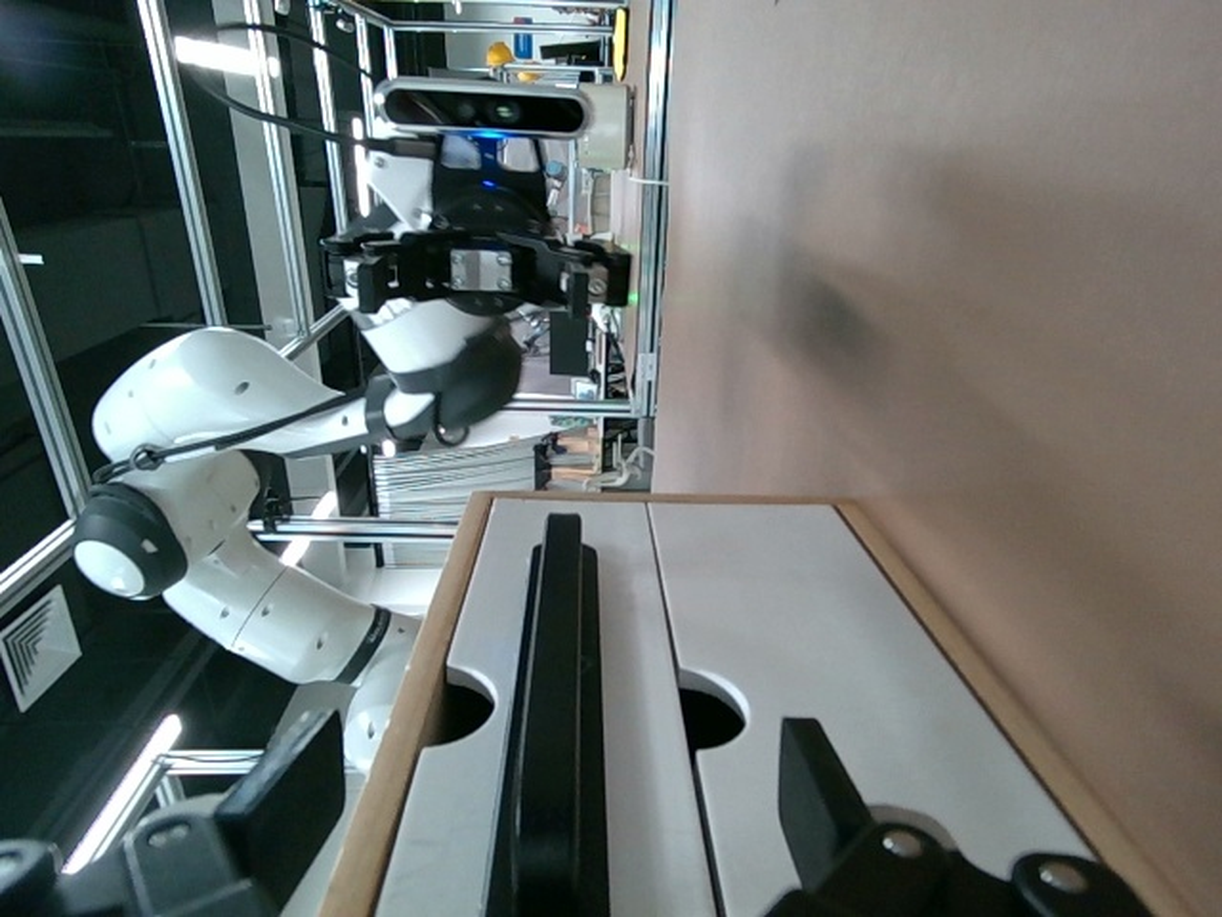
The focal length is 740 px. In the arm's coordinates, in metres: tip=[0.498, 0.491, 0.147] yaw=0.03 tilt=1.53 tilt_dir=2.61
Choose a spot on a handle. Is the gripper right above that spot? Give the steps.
Handle: at (554, 726)
Going straight down, the gripper lands at: (1176, 721)
Offset right in the image ≈ -0.022 m
Offset up in the image ≈ 0.004 m
Image right, in the arm's axes = (cos(yaw), sin(yaw)) = (cos(0.03), sin(0.03)) = (1.000, 0.030)
Image up, in the arm's axes = (-sin(yaw), cos(yaw)) = (-0.030, 1.000)
Move = offset right · image right + offset up · image up = -0.022 · (1.000, 0.030) + 0.004 · (-0.030, 1.000) = (-0.022, 0.003) m
New position = tip + move = (0.498, 0.491) + (-0.022, 0.003) = (0.476, 0.494) m
Length of the move = √((-0.022)² + 0.003²) = 0.022 m
Lined up (within 0.02 m)? 0.022 ≥ 0.02, so no
